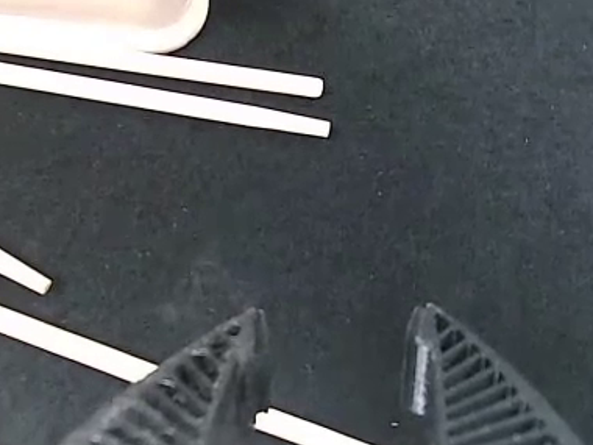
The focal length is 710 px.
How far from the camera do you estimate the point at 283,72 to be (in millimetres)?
215

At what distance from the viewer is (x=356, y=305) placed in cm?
19.3

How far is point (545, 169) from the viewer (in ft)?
0.695

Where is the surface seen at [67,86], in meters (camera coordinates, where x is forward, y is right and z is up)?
(0.205, -0.065, 0.039)

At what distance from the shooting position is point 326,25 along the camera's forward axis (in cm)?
22.1

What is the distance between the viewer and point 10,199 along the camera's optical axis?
194 millimetres

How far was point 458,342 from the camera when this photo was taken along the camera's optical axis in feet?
0.411

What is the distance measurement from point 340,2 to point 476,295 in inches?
3.98

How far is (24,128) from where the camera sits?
0.200 metres

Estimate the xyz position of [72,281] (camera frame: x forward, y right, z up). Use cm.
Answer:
(18.8, -5.8, -1.6)

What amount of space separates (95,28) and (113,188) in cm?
4.7

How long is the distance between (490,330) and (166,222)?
9.4cm

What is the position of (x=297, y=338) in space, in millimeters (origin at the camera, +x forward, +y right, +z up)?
(188, 0, -31)

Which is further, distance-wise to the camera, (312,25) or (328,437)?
(312,25)

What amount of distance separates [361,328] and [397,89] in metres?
0.075

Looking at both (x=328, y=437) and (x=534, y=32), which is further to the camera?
(x=534, y=32)

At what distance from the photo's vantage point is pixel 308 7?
0.223 metres

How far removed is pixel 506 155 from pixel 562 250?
0.033 metres

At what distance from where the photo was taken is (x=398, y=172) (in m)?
0.207

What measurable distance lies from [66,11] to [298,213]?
85 millimetres

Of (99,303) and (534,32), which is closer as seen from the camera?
(99,303)
